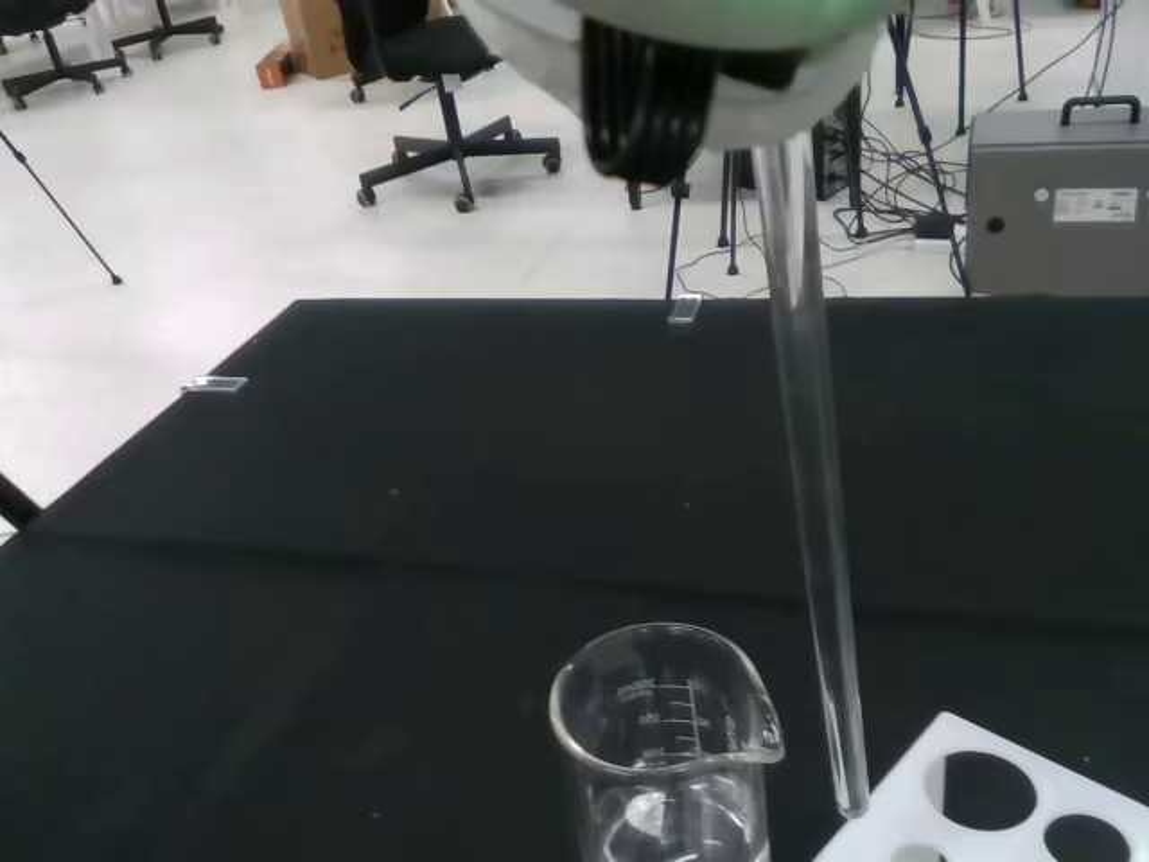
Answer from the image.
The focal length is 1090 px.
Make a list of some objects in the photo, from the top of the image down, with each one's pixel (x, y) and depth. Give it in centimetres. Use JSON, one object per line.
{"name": "black tripod", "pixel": [210, 27], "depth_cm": 565.7}
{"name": "black office chair", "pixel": [388, 38], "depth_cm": 316.7}
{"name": "cardboard box", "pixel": [277, 67], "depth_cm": 489.8}
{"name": "black office chair", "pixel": [359, 81], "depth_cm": 461.9}
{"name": "black tripod", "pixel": [851, 126], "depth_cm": 274.9}
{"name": "black tripod", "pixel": [733, 171], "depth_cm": 269.3}
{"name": "gray metal case", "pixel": [1054, 207], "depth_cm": 201.6}
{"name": "black tripod", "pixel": [17, 507], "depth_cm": 69.8}
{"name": "glass beaker", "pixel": [668, 733], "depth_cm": 39.7}

